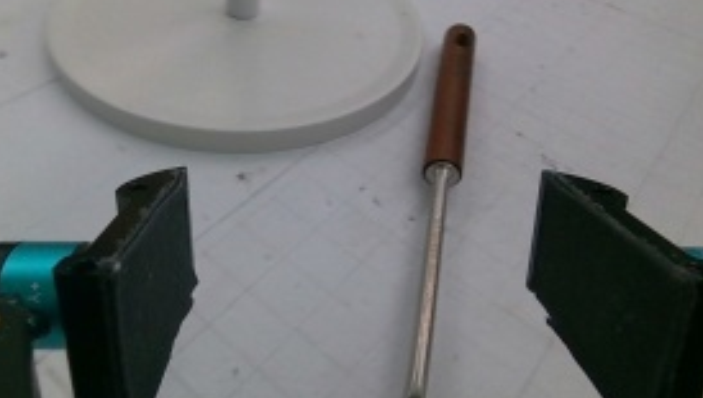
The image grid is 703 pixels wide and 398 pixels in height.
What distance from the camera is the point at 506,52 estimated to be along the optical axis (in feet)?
1.117

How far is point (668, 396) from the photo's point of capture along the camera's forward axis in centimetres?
7.5

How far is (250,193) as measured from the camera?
23.7 cm

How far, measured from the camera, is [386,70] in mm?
292

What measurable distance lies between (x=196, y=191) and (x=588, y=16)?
29.8 cm

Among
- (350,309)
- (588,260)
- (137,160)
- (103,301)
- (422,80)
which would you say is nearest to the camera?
(103,301)

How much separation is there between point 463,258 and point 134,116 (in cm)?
15.6

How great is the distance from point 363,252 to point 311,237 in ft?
0.071

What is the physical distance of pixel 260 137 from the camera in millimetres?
250

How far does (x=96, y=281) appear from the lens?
68 mm

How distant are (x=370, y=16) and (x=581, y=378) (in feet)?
0.728

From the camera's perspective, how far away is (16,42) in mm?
286

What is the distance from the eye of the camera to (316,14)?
1.053 feet

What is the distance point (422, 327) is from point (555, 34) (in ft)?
0.801

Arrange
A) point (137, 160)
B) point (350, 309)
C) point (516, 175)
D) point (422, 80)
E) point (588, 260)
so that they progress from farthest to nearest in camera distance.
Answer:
point (422, 80) > point (516, 175) > point (137, 160) > point (350, 309) > point (588, 260)

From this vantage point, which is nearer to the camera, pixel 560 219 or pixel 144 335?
pixel 144 335

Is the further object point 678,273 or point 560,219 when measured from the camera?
point 560,219

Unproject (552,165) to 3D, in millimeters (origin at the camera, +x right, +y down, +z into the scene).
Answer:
(96, -16, 276)

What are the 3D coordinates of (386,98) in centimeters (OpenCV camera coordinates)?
(1.7, -5.0, 27.9)

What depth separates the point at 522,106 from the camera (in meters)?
0.305

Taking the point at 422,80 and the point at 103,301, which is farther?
the point at 422,80

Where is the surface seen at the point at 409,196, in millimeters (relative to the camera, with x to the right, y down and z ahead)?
(25, -1, 249)

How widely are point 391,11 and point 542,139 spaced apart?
0.392 feet
